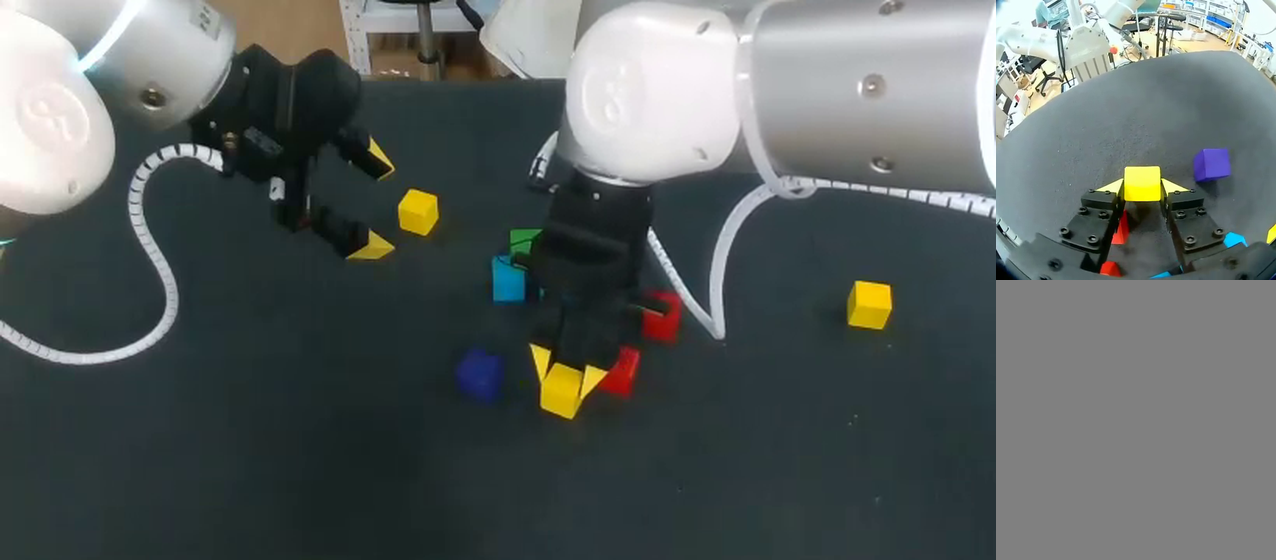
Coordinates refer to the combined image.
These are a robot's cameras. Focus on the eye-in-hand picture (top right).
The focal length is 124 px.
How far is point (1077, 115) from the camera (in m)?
0.166
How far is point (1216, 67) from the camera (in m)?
0.229
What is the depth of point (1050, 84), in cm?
135.7
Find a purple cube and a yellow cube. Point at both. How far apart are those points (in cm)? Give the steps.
Purple cube: pixel (1211, 165), depth ~ 10.4 cm
Yellow cube: pixel (1141, 183), depth ~ 9.5 cm
Offset in the image plane ~ 6.6 cm
Depth offset = 10.4 - 9.5 = 0.9 cm
Distance = sqrt(offset in the image plane**2 + depth offset**2) = sqrt(6.6**2 + 0.9**2) = 6.7 cm
